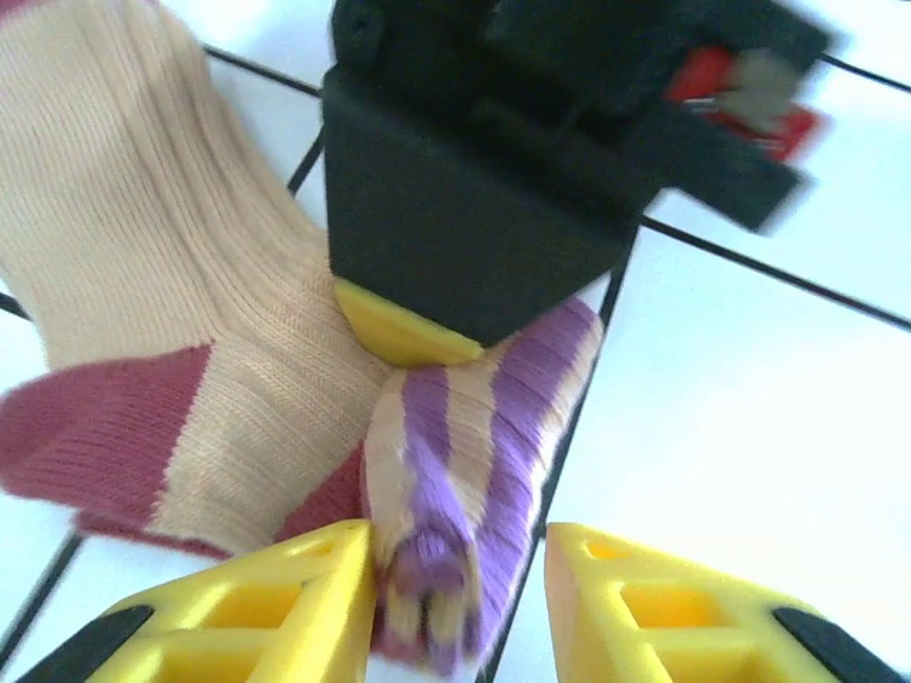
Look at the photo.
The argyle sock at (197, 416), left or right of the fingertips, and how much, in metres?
Left: 0.06 m.
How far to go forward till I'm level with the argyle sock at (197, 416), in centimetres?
4 cm.
